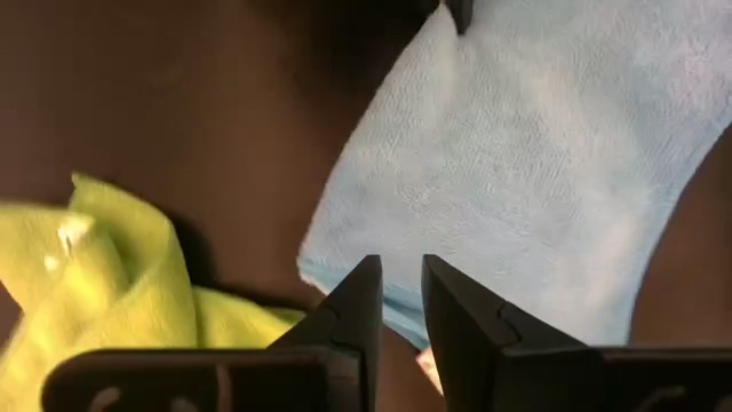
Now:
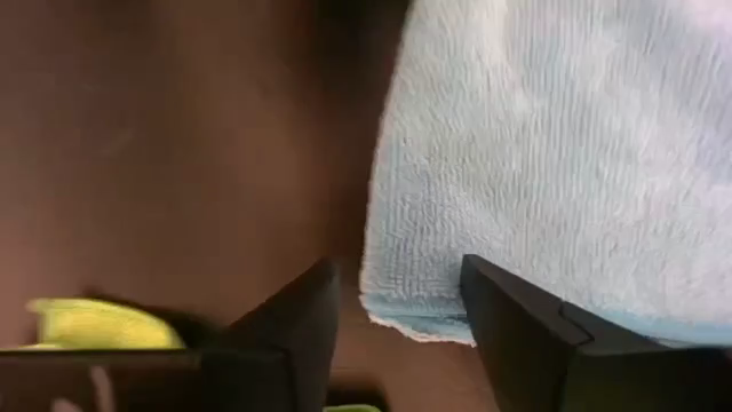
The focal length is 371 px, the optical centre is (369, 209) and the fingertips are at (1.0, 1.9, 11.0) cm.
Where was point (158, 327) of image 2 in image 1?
[162, 220]
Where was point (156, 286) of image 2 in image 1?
[162, 190]
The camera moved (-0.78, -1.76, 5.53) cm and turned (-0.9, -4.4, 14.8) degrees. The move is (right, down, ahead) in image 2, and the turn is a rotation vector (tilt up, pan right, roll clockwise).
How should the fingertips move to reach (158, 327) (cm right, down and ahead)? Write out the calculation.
Match in image 1: (162, 220)
Lens distortion: small
With the camera's turn undone = (162, 220) rotated by (0.9, 4.4, -14.8) degrees = (206, 261)
Parallax in y = 261 - 327 = -66 px
Pixels from centre = 261 - 209 = 52 px
Depth = (focal length · move down - pixels from centre · move ahead) / parallax = (371 · (-1.76) - 52 · 5.53) / (-66) = (-652.96 - 287.56) / (-66) = -940.52 / (-66) = 14.3 cm
Right of the camera = (x - centre x) · depth / focal length = (158 - 369) · 14.3 / 371 = -8.1 cm
Down from the camera = (y - centre y) · depth / focal length = (327 - 209) · 14.3 / 371 = 4.5 cm
Offset = (right, down, depth) - fingertips = (-8.1, 4.5, 14.3) - (1.0, 1.9, 11.0) = (-9.1, 2.6, 3.3) cm
Between the fingers? no
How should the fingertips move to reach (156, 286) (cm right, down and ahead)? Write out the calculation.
Match in image 1: (162, 190)
Lens distortion: small
With the camera's turn undone = (162, 190) rotated by (0.9, 4.4, -14.8) degrees = (199, 233)
Parallax in y = 233 - 286 = -53 px
Pixels from centre = 233 - 209 = 24 px
Depth = (focal length · move down - pixels from centre · move ahead) / parallax = (371 · (-1.76) - 24 · 5.53) / (-53) = (-652.96 - 132.72) / (-53) = -785.68 / (-53) = 14.8 cm
Right of the camera = (x - centre x) · depth / focal length = (156 - 369) · 14.8 / 371 = -8.5 cm
Down from the camera = (y - centre y) · depth / focal length = (286 - 209) · 14.8 / 371 = 3.1 cm
Offset = (right, down, depth) - fingertips = (-8.5, 3.1, 14.8) - (1.0, 1.9, 11.0) = (-9.5, 1.2, 3.8) cm
Between the fingers? no
